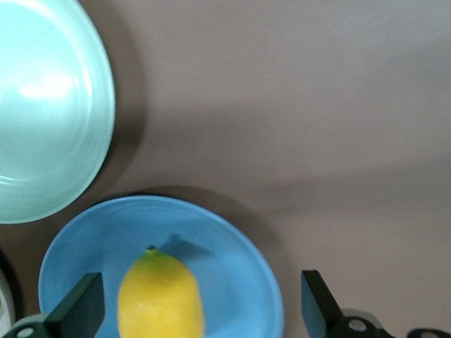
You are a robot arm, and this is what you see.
In the camera's frame, with x right, y down, z forward, what is the (x, y, z) position of the lemon in cm?
Answer:
[-4.2, 10.3, 22.2]
